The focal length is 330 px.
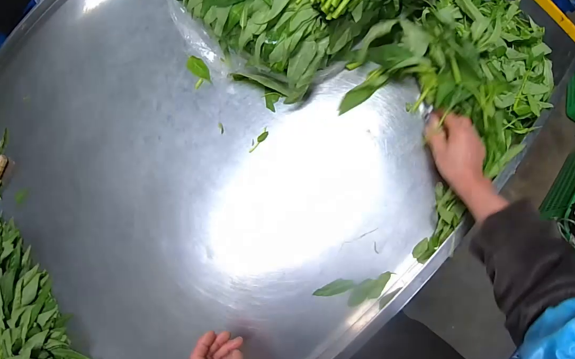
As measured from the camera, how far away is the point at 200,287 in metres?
0.484

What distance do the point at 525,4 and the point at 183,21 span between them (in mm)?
853

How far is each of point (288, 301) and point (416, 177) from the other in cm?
28.3

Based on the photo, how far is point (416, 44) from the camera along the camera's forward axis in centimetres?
47.1

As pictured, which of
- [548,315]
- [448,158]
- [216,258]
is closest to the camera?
[548,315]

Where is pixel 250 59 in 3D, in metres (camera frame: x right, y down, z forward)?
(-0.063, -0.186, 0.490)

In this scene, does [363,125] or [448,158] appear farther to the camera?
[363,125]

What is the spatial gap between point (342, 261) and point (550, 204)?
4.519ft

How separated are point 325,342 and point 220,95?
0.443 m

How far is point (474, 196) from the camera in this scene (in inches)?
15.88

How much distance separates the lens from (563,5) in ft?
3.032

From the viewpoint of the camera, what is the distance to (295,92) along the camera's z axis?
488mm

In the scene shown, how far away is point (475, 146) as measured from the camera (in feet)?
1.426

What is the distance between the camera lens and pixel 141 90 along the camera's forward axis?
0.557 m

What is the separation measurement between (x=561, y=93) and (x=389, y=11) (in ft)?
6.148

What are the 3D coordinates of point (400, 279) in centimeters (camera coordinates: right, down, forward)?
(17.5, 16.4, 48.5)

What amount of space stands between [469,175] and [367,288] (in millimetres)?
232

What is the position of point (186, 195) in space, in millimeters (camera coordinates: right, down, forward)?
(-166, 27, 518)

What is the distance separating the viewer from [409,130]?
51.3cm

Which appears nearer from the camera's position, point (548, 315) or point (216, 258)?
point (548, 315)

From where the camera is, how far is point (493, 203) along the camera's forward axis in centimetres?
38.8

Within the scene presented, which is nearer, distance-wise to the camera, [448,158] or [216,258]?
[448,158]

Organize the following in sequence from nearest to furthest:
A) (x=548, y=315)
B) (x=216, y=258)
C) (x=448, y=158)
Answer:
1. (x=548, y=315)
2. (x=448, y=158)
3. (x=216, y=258)
